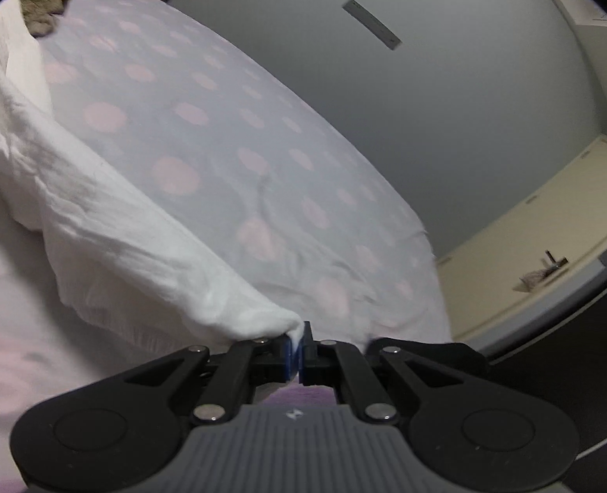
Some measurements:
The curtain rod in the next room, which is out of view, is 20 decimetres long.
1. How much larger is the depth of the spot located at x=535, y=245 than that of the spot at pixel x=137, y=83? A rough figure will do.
102 cm
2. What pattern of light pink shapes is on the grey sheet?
Dots
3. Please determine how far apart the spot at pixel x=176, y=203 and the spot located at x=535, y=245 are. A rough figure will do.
192 cm
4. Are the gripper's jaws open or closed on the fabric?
Closed
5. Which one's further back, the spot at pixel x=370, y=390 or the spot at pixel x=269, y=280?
the spot at pixel x=269, y=280
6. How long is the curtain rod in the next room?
The curtain rod is 20 decimetres long.
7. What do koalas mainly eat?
Eucalyptus leaves
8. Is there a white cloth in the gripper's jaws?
Yes, the gripper is holding the end of a white cloth.
